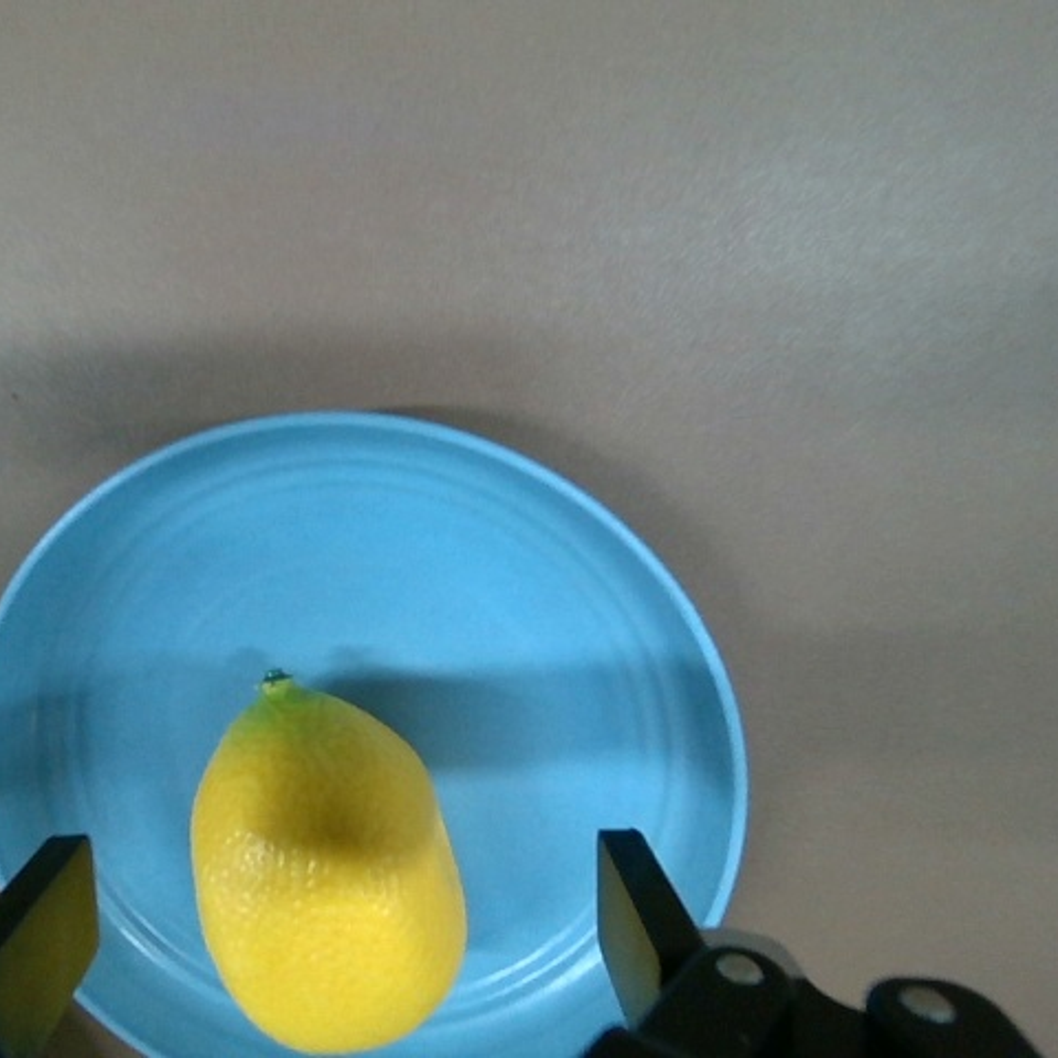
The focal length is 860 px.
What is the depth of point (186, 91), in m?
0.206
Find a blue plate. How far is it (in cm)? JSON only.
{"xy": [391, 560], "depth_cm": 22.2}
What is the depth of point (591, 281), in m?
0.208
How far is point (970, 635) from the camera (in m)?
0.219
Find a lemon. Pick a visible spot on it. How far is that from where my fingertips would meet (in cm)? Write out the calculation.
Where the fingertips would meet: pixel (347, 843), depth ≈ 16.4 cm
Lemon: pixel (333, 915), depth ≈ 18.2 cm
Forward = object depth - fingertip depth = 18.2 - 16.4 = 1.8 cm
Right of the fingertips ≈ -0.4 cm
Down from the fingertips ≈ 2.2 cm
Total distance = √(forward² + right² + down²) = √(1.8² + (-0.4)² + 2.2²) = 2.9 cm
